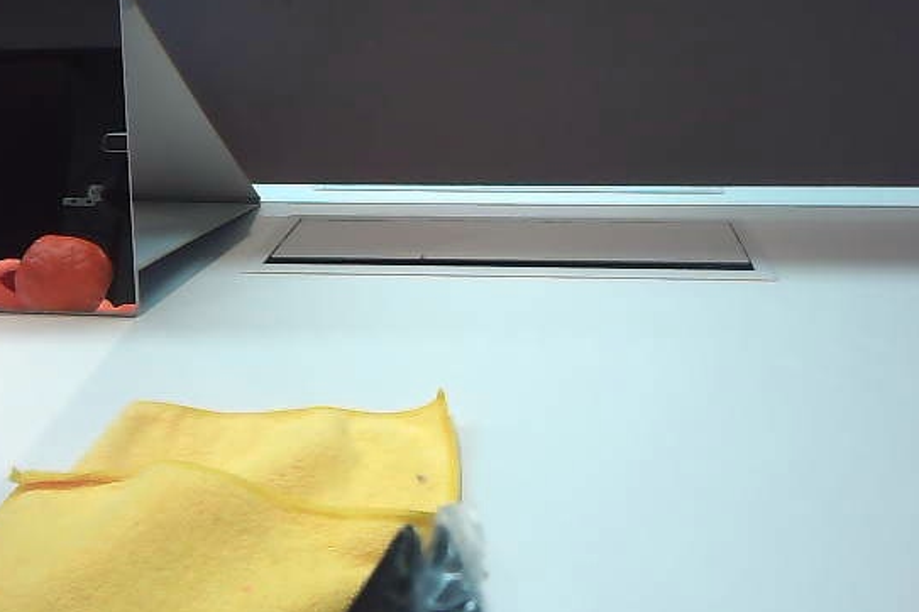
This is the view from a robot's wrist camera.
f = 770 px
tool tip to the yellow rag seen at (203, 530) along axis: 13.5cm
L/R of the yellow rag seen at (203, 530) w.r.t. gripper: left
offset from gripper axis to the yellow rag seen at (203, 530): 11.0cm to the left, then 17.3cm down
